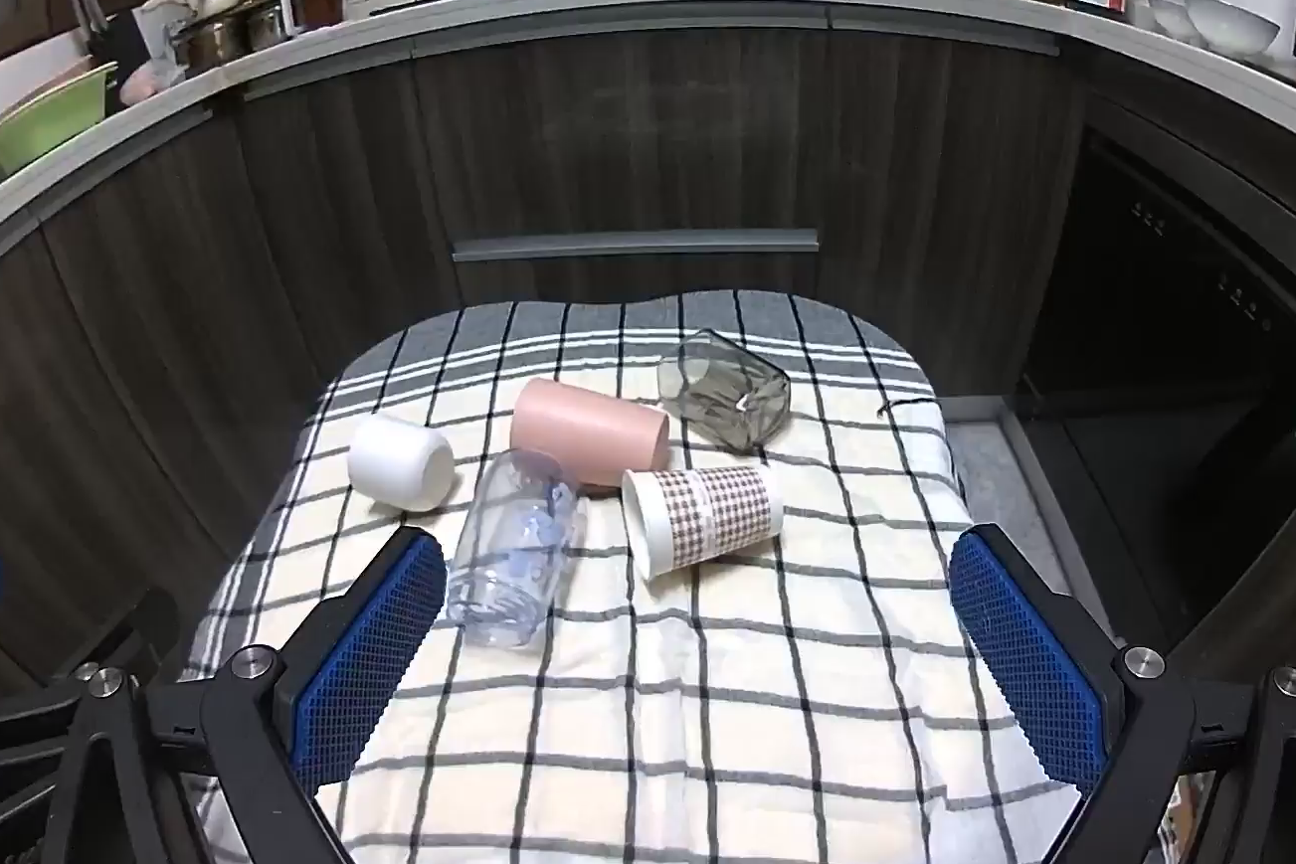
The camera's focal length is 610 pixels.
Is the width of the brown houndstooth paper cup at pixel (684, 518) above 30mm? Answer in JSON.
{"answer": true}
The checked cloth at pixel (767, 752) is how far from the camera (millimetres)? Answer in JSON.
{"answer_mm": 287}
Which is farther away in this picture, the pink cup at pixel (601, 437) or the brown houndstooth paper cup at pixel (684, 518)? Answer in JSON.
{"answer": "pink cup"}
